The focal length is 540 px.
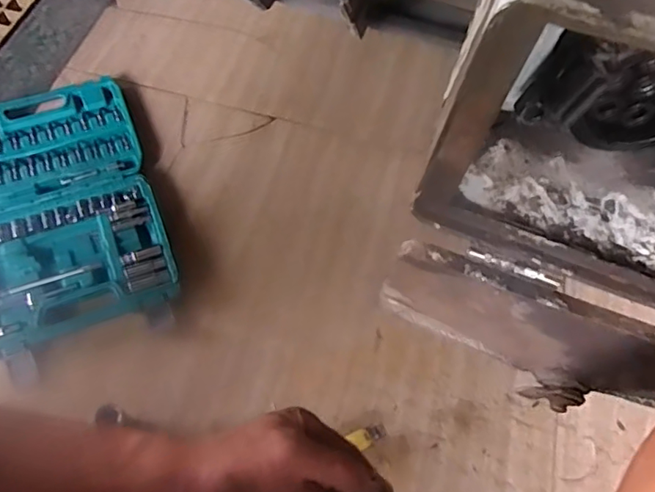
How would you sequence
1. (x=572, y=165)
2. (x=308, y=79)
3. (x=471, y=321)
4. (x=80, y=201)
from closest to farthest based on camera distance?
(x=572, y=165)
(x=471, y=321)
(x=80, y=201)
(x=308, y=79)

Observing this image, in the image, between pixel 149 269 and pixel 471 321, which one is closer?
pixel 471 321

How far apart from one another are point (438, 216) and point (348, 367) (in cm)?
40.3

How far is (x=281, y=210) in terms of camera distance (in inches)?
28.47

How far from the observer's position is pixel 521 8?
0.520ft

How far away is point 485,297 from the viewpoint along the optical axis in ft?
0.96

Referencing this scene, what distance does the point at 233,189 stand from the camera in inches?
29.17

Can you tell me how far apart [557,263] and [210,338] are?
45.4cm

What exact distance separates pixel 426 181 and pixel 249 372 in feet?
1.41

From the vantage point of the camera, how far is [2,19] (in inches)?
34.10

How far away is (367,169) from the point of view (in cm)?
74.9

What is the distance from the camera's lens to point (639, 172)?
0.946 feet

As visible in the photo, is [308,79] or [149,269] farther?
[308,79]

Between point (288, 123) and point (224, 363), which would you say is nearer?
point (224, 363)

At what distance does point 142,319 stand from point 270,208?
0.727 feet

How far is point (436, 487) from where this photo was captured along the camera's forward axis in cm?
58.8

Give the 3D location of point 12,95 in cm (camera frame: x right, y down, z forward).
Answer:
(-47.1, -22.5, 77.1)

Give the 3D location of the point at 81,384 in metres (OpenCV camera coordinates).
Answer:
(-0.275, 0.155, 0.584)

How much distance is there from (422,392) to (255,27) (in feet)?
2.12

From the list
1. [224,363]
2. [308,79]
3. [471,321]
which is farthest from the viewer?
[308,79]

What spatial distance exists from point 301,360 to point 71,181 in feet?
1.28

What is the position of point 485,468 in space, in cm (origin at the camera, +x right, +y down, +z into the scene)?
(17.0, 24.0, 60.0)

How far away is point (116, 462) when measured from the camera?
32.1cm
